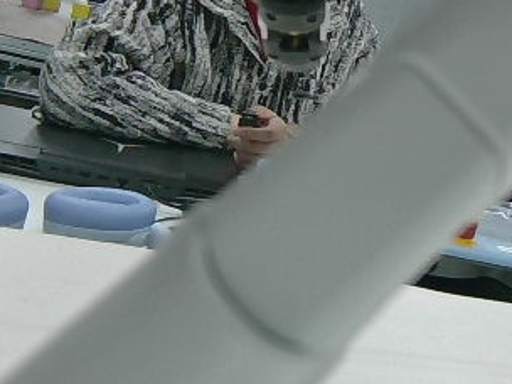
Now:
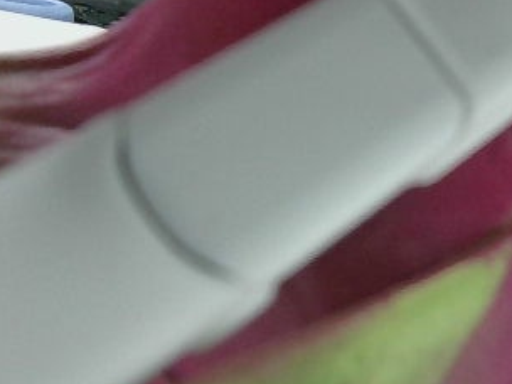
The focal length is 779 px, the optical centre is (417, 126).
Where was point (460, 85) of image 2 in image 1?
moved
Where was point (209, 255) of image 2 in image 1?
moved
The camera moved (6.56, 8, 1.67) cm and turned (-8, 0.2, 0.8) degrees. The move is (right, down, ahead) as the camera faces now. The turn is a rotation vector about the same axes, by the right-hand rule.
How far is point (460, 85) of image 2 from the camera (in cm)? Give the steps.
In image 1: it moved, so can't triangulate
Estimated depth ≈ 6.6 cm
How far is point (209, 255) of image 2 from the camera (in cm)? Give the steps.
In image 1: it moved, so can't triangulate
Estimated depth ≈ 6.0 cm
